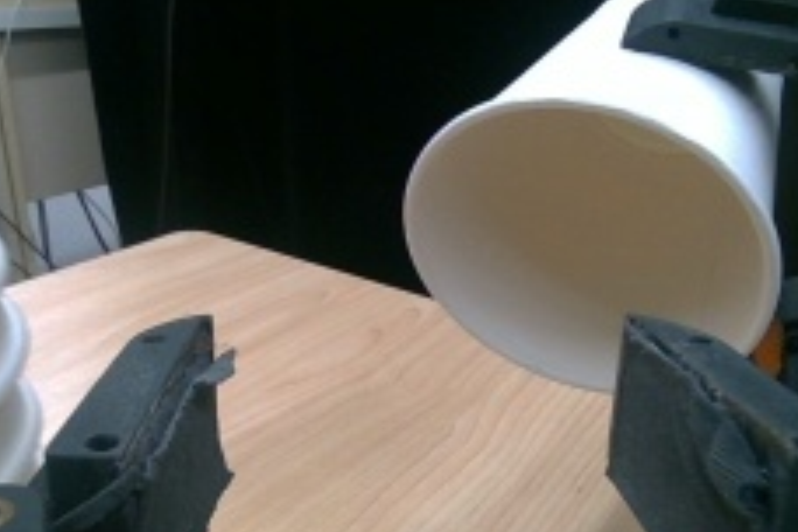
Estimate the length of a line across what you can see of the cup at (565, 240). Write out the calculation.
True size ≈ 9.0 cm
Opposite edges: (448, 309), (774, 118)
Size in the image = √((774 − 448)² + (309 − 118)²) = 378 px
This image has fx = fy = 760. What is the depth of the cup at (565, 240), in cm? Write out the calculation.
Depth = focal length × true size / size in the image = 760 × 9.0 / 378 = 18.1 cm
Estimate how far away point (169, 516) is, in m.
0.081
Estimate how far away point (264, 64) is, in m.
1.422
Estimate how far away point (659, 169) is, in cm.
17.7
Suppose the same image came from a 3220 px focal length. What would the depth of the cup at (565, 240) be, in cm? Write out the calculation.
Depth = focal length × true size / size in the image = 3220 × 9.0 / 378 = 76.7 cm
